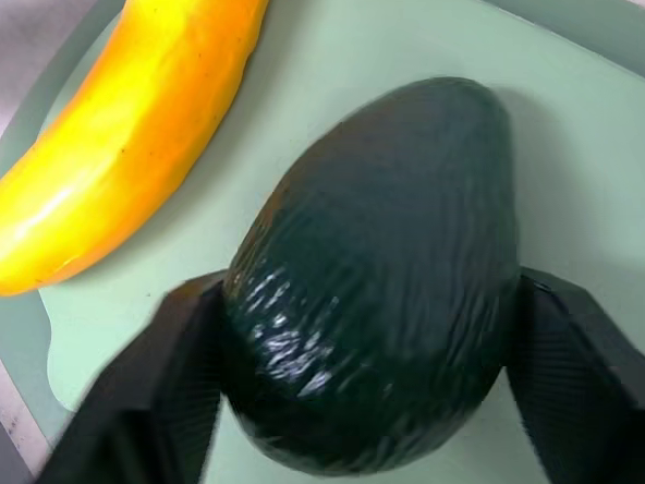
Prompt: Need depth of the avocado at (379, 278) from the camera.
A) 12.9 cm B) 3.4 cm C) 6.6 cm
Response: C)

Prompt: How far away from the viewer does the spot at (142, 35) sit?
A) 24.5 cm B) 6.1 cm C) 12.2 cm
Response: C)

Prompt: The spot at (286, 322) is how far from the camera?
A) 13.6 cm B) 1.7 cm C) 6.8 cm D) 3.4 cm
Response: C)

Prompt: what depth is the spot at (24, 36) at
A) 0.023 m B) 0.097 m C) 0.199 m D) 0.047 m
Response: C)

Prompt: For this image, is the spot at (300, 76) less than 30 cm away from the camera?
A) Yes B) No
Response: A)

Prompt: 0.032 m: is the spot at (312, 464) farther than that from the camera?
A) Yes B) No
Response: A)

